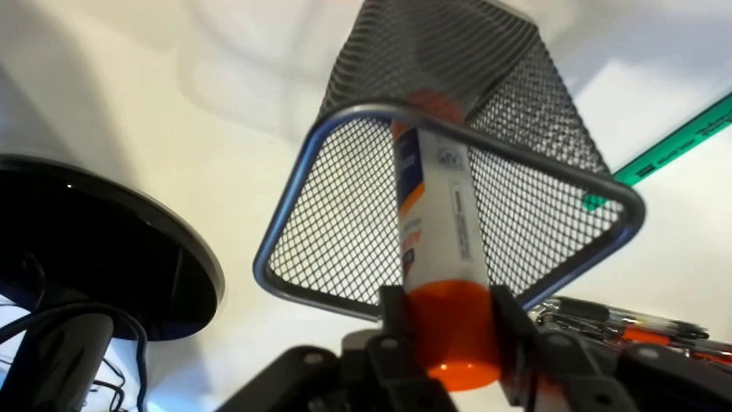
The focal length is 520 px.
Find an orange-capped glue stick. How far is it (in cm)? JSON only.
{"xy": [445, 275], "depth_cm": 15.1}
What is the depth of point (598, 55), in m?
0.220
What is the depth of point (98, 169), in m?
0.307
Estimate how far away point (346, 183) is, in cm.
22.5
